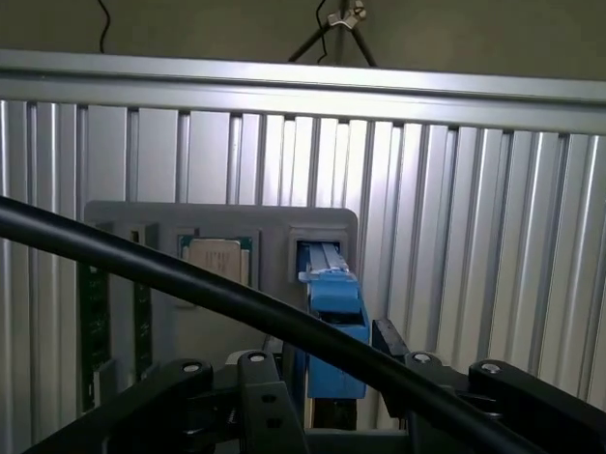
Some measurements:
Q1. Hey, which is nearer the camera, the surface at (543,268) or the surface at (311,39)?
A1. The surface at (543,268)

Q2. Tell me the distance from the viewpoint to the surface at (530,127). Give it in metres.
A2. 0.277 m

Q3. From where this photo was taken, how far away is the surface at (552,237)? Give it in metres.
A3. 0.282 m

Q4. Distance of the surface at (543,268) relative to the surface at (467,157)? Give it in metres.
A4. 0.102 m

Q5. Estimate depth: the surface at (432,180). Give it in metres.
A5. 0.282 m

